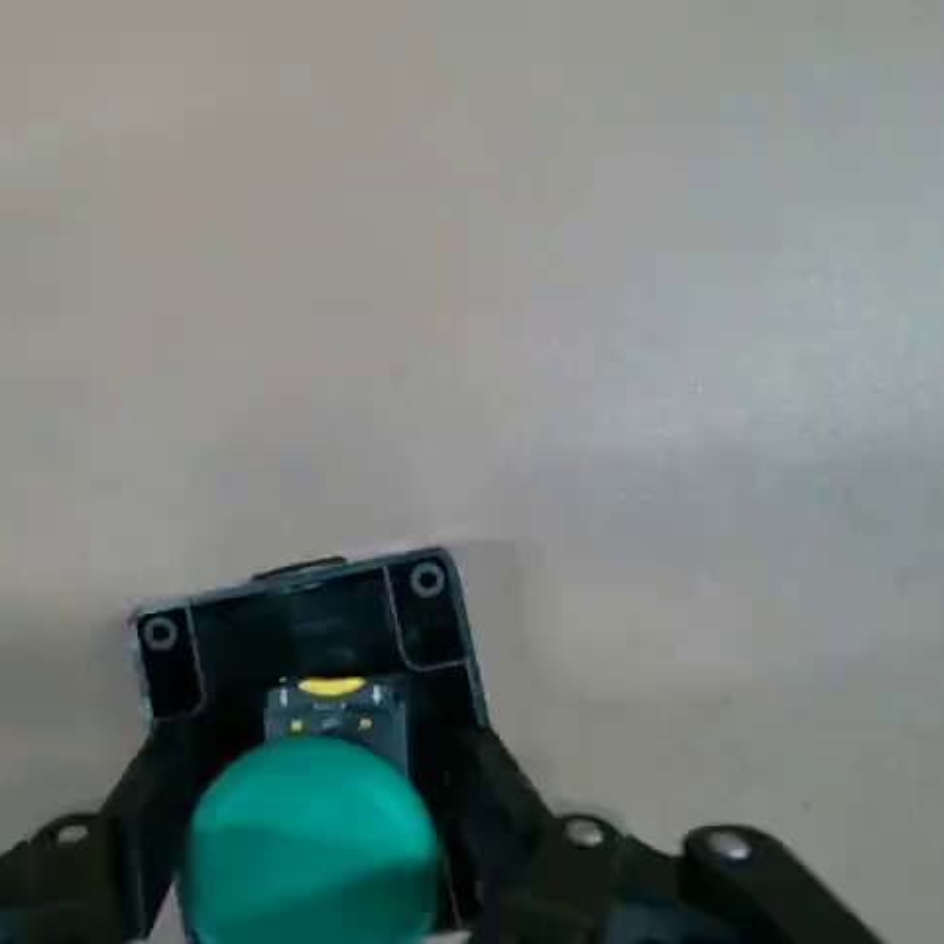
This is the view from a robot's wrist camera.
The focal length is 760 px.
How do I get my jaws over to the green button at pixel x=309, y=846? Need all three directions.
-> 0.2 centimetres left, 0.1 centimetres down and 3.5 centimetres back.
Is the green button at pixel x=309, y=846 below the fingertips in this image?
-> Yes.
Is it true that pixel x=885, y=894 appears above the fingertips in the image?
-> No.
